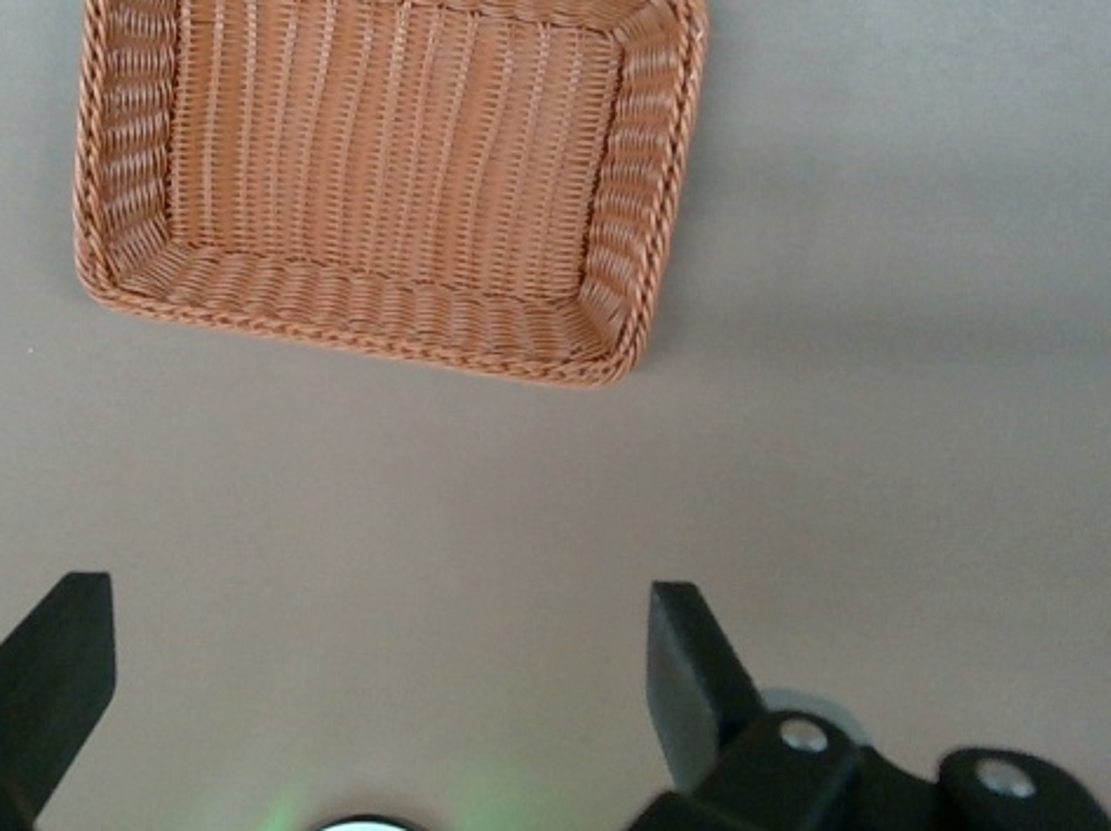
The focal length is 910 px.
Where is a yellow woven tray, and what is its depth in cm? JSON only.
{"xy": [372, 134], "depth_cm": 57.2}
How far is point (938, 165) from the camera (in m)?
0.568
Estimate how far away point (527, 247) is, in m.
0.584
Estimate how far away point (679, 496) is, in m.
0.624
